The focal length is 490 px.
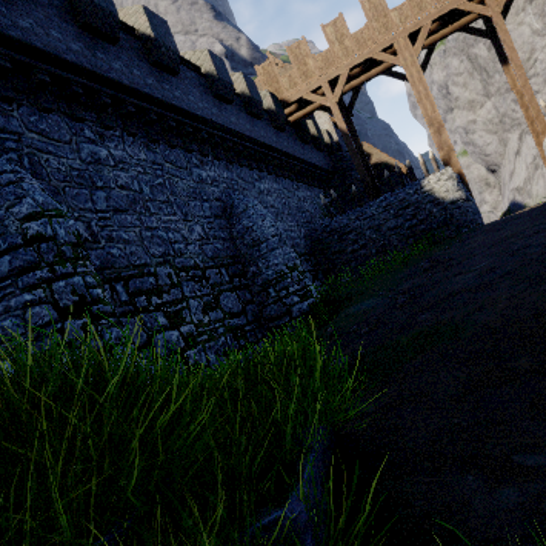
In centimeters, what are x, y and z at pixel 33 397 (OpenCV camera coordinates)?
(-134, 70, 276)

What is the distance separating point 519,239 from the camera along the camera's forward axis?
1311 centimetres

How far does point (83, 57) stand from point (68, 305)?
775cm

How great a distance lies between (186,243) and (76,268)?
631cm

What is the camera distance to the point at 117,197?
12.6 metres

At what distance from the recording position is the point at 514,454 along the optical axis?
4.36 m

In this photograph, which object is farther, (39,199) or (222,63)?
(222,63)

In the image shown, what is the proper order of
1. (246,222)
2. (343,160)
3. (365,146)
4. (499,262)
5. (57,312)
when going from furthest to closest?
(365,146) > (343,160) > (246,222) > (499,262) > (57,312)

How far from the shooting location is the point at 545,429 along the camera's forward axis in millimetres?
4702

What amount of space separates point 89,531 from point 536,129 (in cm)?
2682

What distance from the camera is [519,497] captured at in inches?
143

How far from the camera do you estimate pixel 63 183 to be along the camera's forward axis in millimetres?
11084

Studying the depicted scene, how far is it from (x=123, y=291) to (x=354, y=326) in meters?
5.35

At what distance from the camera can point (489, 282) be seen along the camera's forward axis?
9.90 metres

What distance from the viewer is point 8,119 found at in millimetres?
10415

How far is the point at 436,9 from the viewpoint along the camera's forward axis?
22.9 m

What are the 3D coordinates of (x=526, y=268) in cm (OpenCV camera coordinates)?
(506, -8, 968)

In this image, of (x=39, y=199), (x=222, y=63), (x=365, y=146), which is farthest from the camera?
(x=365, y=146)

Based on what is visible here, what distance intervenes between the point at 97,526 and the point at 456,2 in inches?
1017

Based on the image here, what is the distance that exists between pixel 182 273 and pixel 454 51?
58030 millimetres

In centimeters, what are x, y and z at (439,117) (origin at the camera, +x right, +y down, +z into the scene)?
(780, -721, 2316)

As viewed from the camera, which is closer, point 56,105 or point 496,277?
point 496,277
